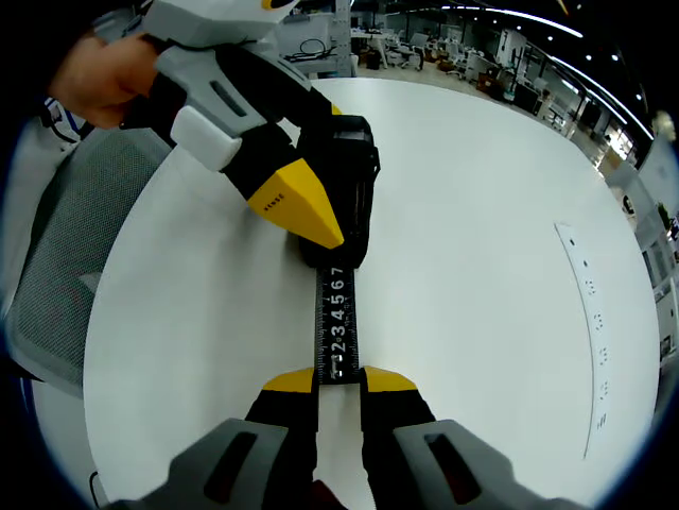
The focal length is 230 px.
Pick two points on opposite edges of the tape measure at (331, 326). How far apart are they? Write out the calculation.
Actual size ≈ 2.3 cm
Endpoints: (315, 326), (355, 326)
Apparent size = 355 - 315 = 40 px
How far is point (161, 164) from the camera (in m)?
0.26
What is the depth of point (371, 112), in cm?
28.3
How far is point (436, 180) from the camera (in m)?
0.20
